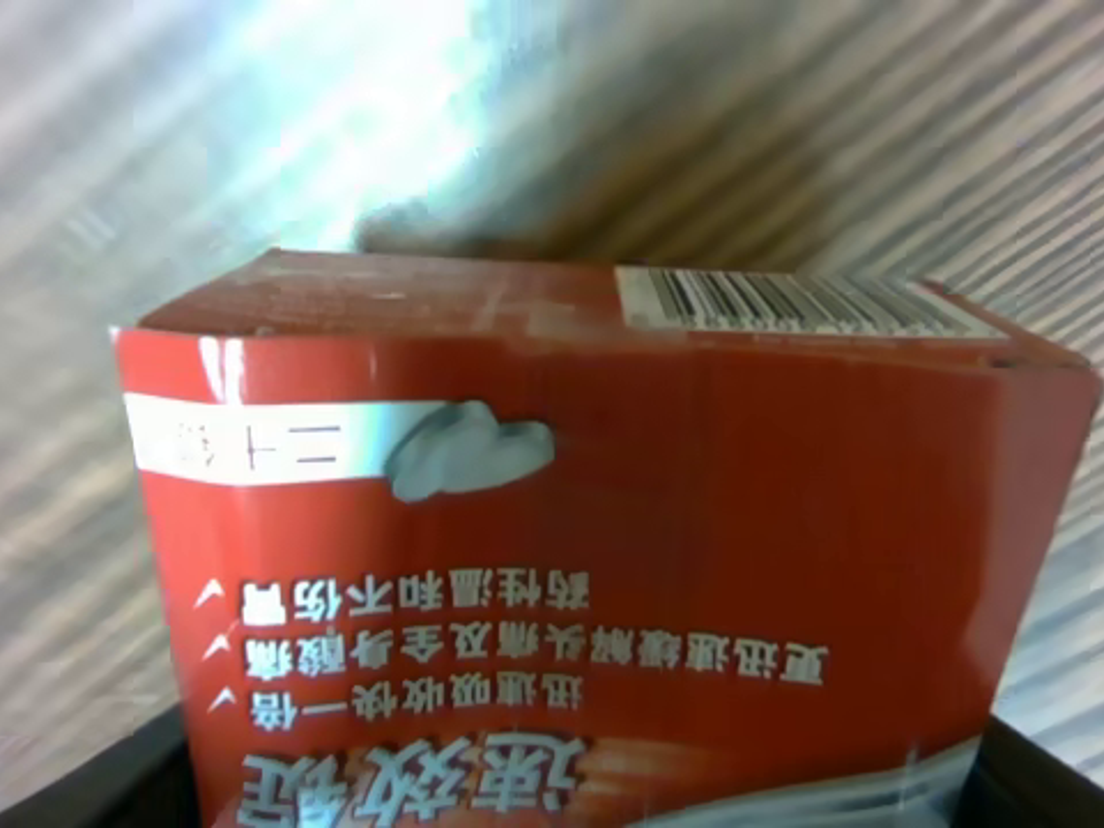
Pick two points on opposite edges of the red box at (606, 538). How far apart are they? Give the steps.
Actual size: about 6.6 cm
Opposite edges: (155, 538), (1049, 538)
Size in pixels = 1049 - 155 = 894 px
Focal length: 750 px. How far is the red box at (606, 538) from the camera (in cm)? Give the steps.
Depth = focal length * actual size / size in pixels = 750 * 6.6 / 894 = 5.5 cm
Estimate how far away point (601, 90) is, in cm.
8.8
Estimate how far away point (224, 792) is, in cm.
6.1
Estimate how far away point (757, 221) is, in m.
0.094
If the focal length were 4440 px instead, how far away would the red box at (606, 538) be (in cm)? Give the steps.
Depth = focal length * actual size / size in pixels = 4440 * 6.6 / 894 = 32.8 cm
